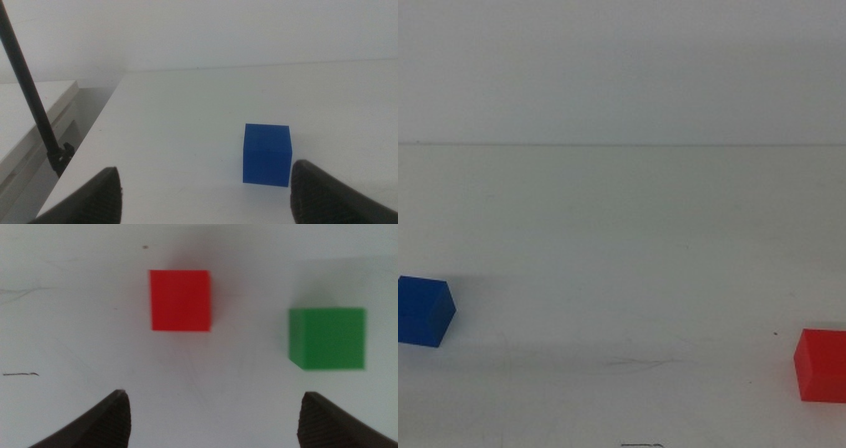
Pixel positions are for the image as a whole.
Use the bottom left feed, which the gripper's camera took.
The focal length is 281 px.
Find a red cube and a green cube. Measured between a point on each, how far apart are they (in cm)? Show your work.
Red cube: at (180, 300), depth ≈ 22.6 cm
Green cube: at (327, 337), depth ≈ 22.7 cm
Offset across the image ≈ 12.2 cm
Depth offset = 22.7 - 22.6 = 0.1 cm
Straight-line distance = √(offset across the image² + depth offset²) = √(12.2² + 0.1²) = 12.2 cm
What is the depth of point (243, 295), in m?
0.277
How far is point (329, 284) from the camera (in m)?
0.271
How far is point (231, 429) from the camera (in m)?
0.291
